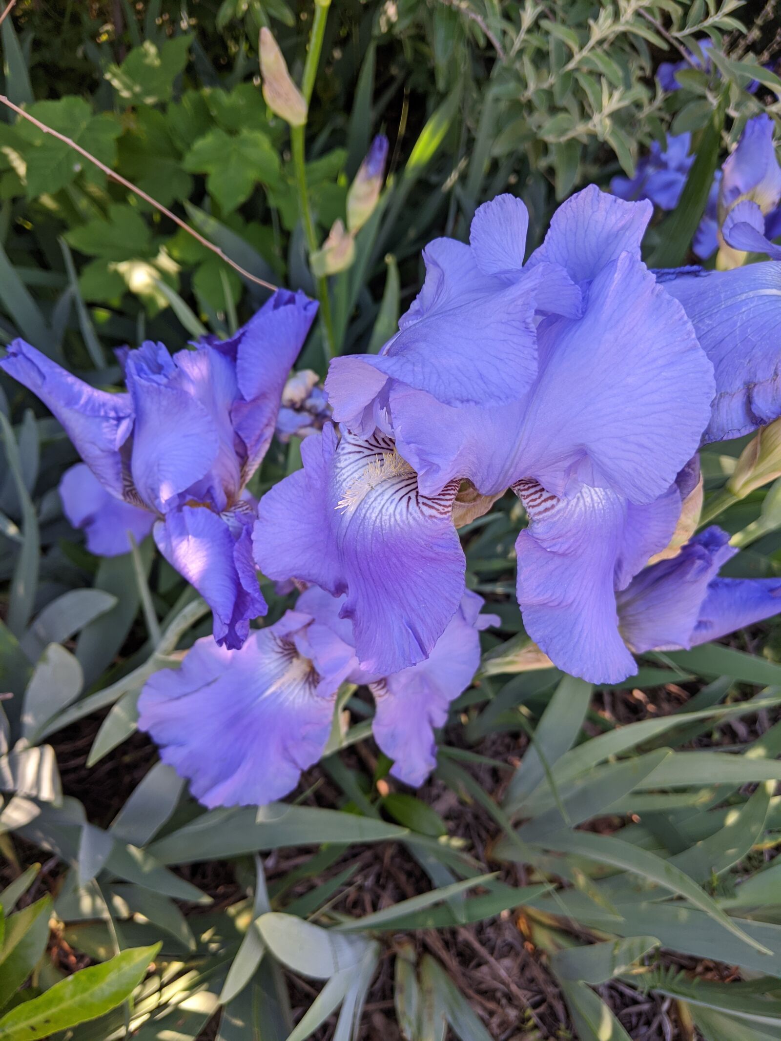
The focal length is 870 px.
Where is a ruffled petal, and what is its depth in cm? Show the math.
Location: (618, 392)
Edge pixels: (590, 483), (624, 204)
Size in the image = sqrt((624 - 590)^2 + (483 - 204)^2) = 281 px
Actual size ≈ 7.1 cm
Depth = focal length * actual size / size in the image = 870 * 7.1 / 281 = 22.0 cm
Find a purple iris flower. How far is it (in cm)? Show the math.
Location: (496, 425)
Edge pixels: (358, 658), (650, 204)
Size in the image = sqrt((650 - 358)^2 + (658 - 204)^2) = 540 px
Actual size ≈ 14.8 cm
Depth = focal length * actual size / size in the image = 870 * 14.8 / 540 = 23.8 cm
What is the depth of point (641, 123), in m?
0.463
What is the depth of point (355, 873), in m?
0.430
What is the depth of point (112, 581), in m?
0.399
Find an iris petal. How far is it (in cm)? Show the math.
Location: (368, 544)
Edge pixels: (303, 444), (434, 642)
Size in the image = sqrt((434 - 303)^2 + (642 - 444)^2) = 237 px
Actual size ≈ 6.7 cm
Depth = focal length * actual size / size in the image = 870 * 6.7 / 237 = 24.6 cm
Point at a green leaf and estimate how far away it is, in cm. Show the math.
Location: (266, 832)
Edge pixels: (151, 847), (407, 832)
Size in the image = sqrt((407 - 151)^2 + (847 - 832)^2) = 256 px
Actual size ≈ 9.9 cm
Depth = focal length * actual size / size in the image = 870 * 9.9 / 256 = 33.6 cm
